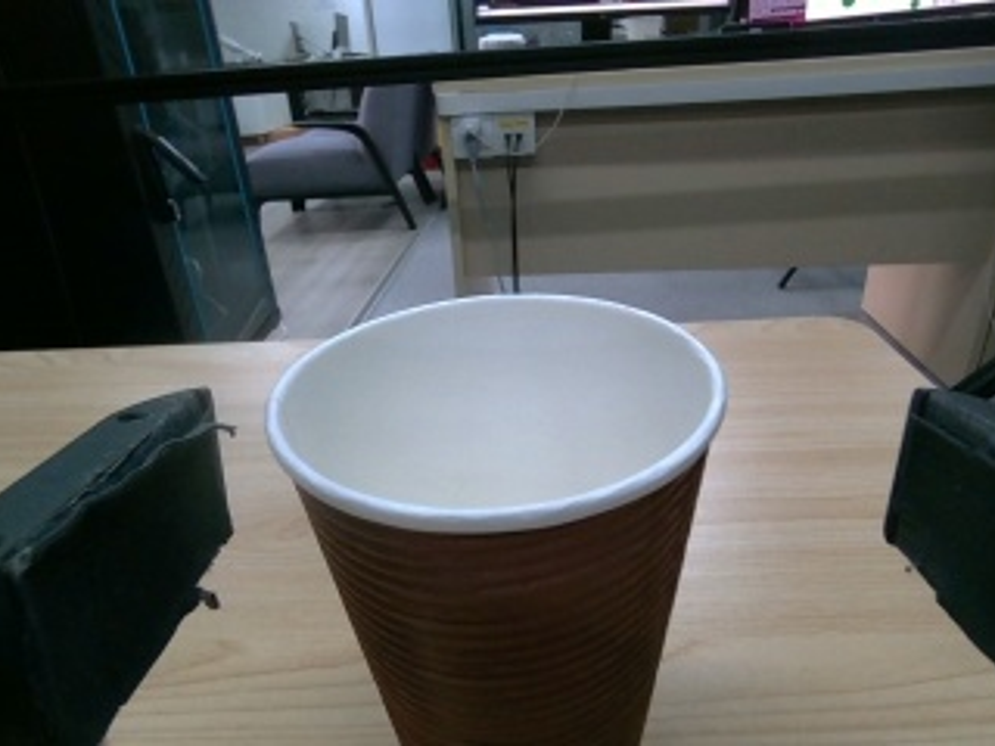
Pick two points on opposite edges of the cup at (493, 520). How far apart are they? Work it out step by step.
Physical span: about 6.4 cm
Edges: (312, 520), (688, 520)
Span in pixels = 688 - 312 = 376 px
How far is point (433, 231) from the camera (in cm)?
313.0
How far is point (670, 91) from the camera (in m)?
1.298
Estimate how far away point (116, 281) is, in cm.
135.8
